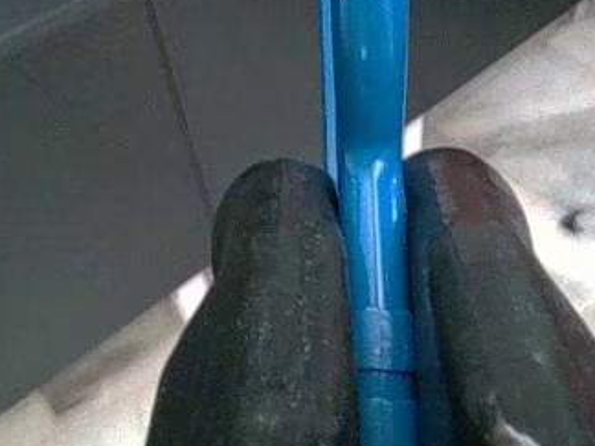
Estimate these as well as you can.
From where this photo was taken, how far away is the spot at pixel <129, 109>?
560mm

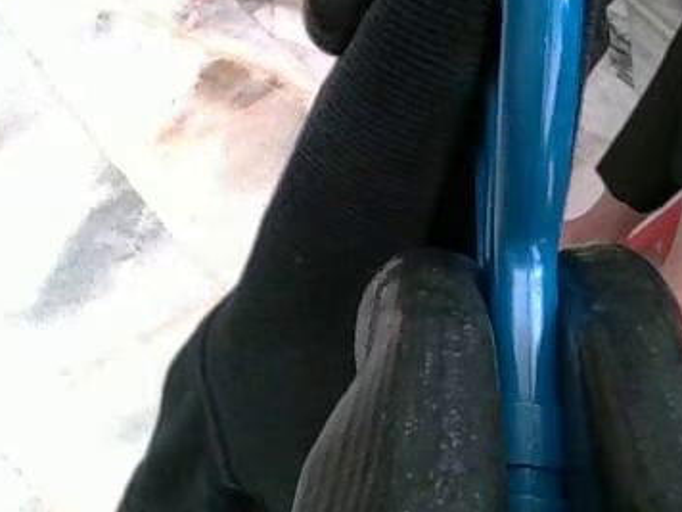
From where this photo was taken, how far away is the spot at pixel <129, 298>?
940mm

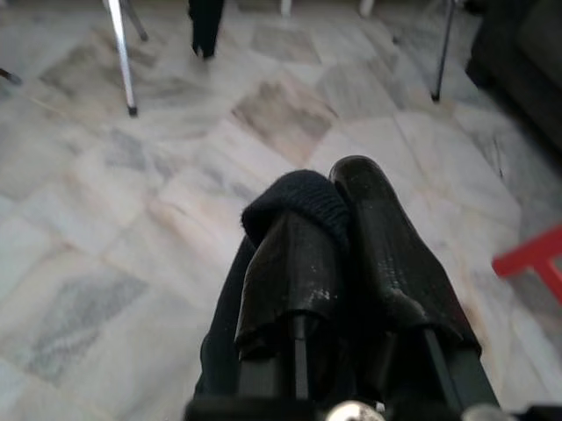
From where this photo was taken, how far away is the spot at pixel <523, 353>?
817mm

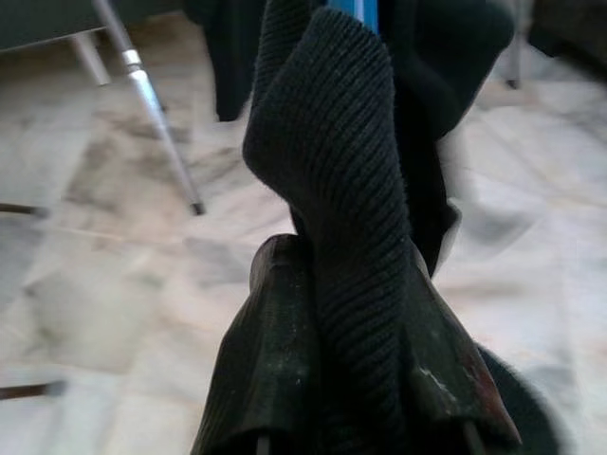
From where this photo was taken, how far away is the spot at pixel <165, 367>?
752mm

